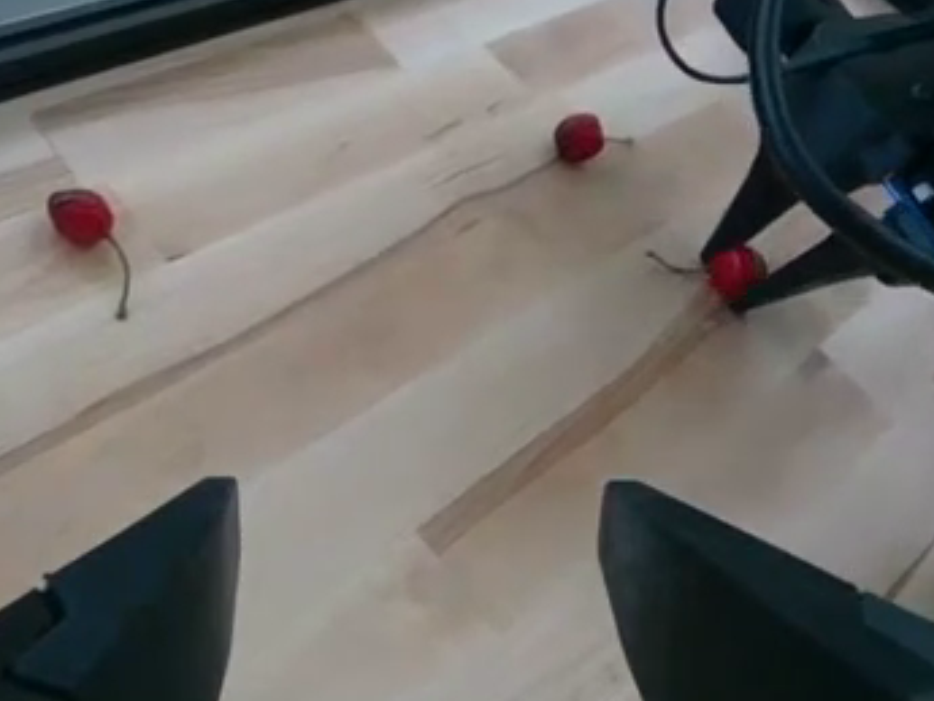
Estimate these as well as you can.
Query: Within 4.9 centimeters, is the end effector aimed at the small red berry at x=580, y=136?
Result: no
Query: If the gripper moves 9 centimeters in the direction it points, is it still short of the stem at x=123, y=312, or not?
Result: yes
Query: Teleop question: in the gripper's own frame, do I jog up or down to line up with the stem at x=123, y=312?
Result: down
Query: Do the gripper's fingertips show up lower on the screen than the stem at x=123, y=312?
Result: yes
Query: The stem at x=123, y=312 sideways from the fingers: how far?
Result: 8.9 centimeters to the left
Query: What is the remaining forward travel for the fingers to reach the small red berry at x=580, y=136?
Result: 32.6 centimeters
